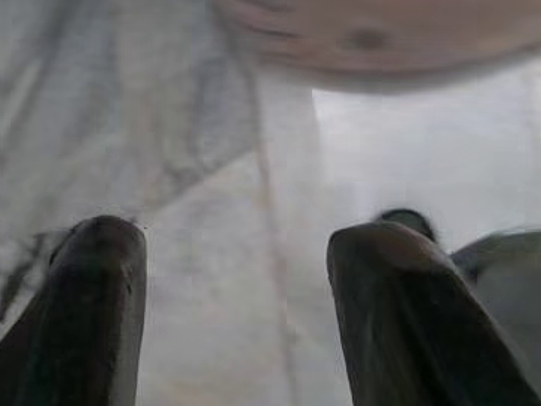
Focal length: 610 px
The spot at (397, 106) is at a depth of 0.607 m.
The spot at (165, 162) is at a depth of 0.634 m.
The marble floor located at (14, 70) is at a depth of 0.654 m.
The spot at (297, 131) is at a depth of 0.619 m.
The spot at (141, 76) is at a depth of 0.635 m.
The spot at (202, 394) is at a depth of 0.630 m.
